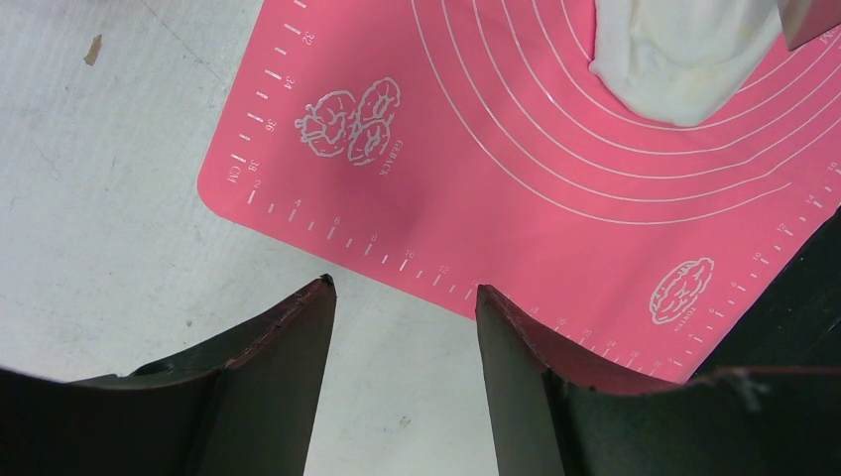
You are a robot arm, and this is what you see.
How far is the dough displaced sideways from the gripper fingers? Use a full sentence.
To be in line with the dough, the fingertips should slide 11.8 cm right.
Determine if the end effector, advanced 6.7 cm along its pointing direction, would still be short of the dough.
yes
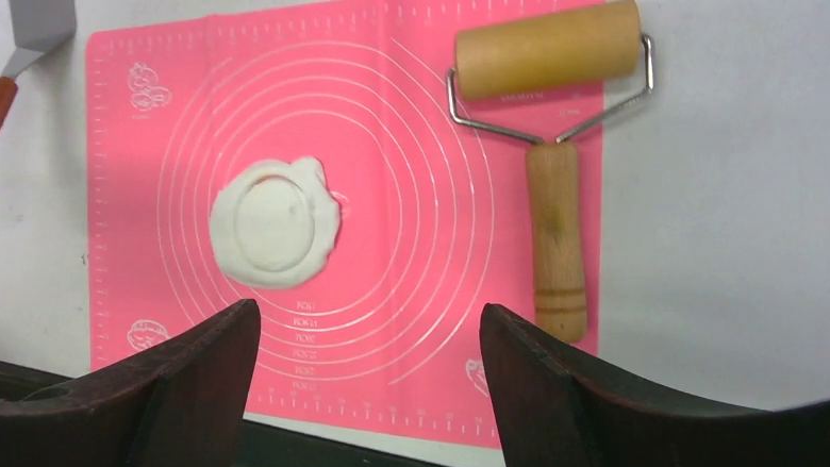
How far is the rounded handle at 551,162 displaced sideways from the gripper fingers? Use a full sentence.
To be in line with the rounded handle at 551,162, the fingertips should slide 10.0 cm right.
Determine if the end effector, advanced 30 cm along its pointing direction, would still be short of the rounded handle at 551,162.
no
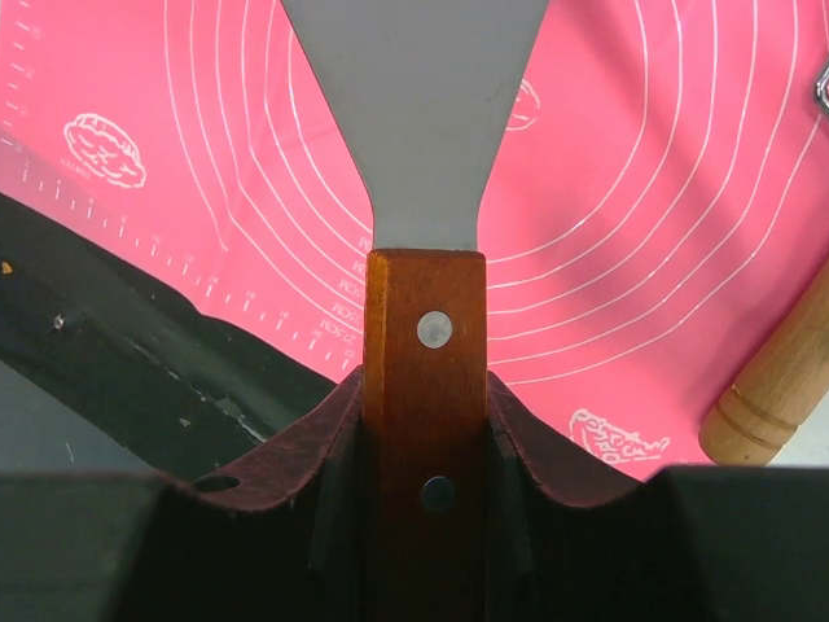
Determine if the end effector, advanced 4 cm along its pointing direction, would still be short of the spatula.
no
